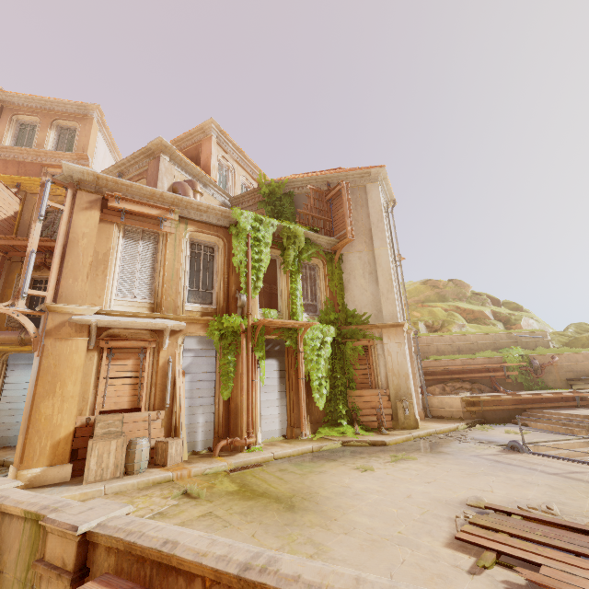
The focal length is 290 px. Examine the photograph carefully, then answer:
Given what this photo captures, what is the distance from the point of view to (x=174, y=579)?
7.27ft

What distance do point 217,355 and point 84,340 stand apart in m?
4.13

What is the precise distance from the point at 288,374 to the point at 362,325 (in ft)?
13.8

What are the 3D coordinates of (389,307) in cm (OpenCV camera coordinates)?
(455, 64, 1407)

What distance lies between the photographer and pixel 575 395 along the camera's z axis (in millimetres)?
13305

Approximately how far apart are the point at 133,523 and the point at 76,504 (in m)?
1.06

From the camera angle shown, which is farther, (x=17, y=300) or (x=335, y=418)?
(x=335, y=418)

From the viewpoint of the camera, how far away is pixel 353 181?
53.1 ft

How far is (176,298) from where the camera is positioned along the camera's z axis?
10500 mm

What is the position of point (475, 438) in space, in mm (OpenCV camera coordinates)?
(6764, 5387, 11016)

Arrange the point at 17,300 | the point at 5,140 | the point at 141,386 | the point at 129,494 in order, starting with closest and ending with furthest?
the point at 129,494 → the point at 17,300 → the point at 141,386 → the point at 5,140

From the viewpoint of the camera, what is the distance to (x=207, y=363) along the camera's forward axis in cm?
1070

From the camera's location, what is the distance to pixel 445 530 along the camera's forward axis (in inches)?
182

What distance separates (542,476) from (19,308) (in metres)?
13.6

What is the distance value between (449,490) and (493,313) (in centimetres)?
2650

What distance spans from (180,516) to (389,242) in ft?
52.2

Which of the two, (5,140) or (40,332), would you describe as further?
(5,140)

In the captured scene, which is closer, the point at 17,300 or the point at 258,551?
the point at 258,551

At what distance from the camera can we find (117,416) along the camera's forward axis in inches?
315

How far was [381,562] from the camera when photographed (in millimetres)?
3898

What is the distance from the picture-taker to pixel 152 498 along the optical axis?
6.48 metres

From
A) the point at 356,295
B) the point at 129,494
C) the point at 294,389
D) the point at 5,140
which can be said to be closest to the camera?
the point at 129,494

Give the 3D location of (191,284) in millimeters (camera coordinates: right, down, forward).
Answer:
(-3969, -374, 11391)
